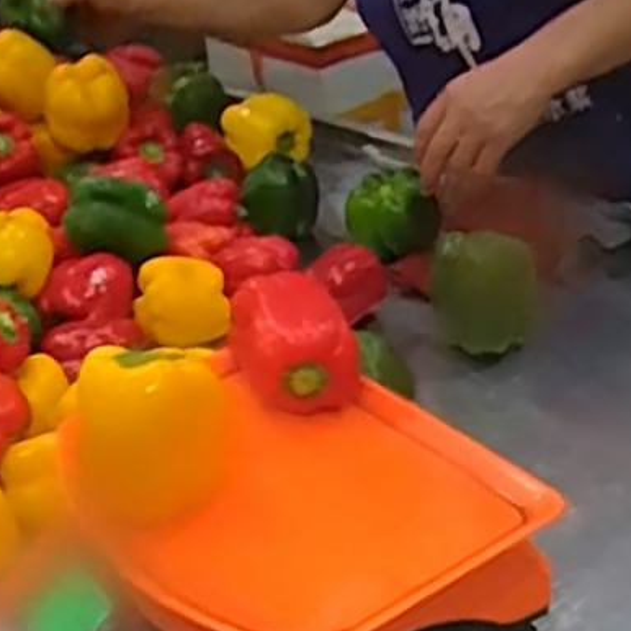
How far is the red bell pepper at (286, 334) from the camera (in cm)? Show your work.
Edge pixels: (295, 271), (296, 415)
Real size: about 9.4 cm
Apparent size = sqrt((296 - 295)^2 + (415 - 271)^2) = 144 px
Focal length: about 1120 px
Distance from the camera = focal length * real size / apparent size = 1120 * 9.4 / 144 = 73.1 cm
